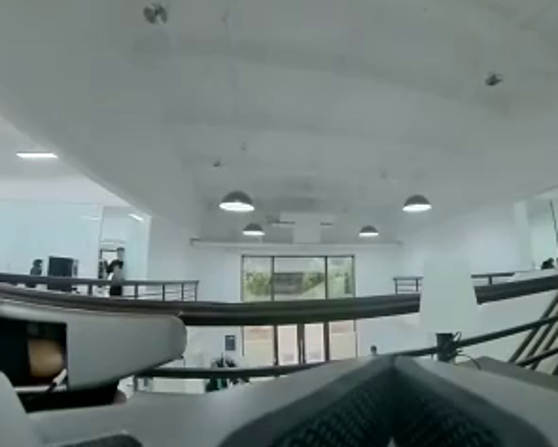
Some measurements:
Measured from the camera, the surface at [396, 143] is 4653 mm away.
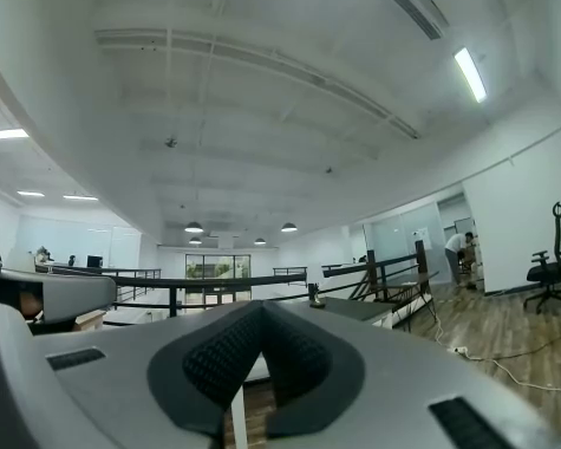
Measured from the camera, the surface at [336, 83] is 1926 mm away.
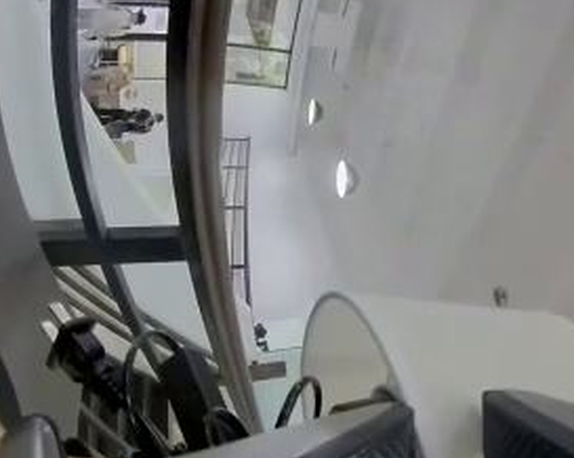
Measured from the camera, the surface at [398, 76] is 4924 mm away.
